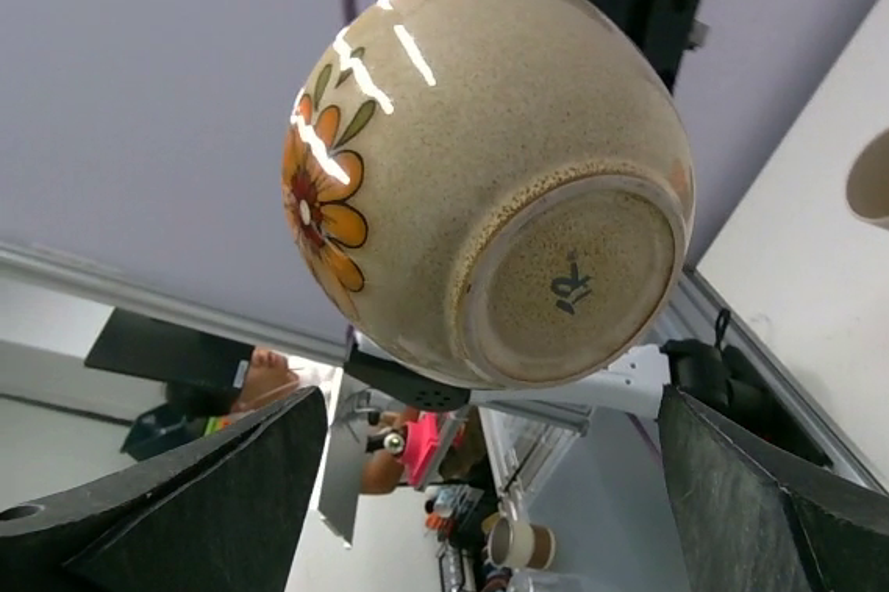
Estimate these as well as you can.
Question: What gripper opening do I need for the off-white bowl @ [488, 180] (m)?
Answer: 0.104 meters.

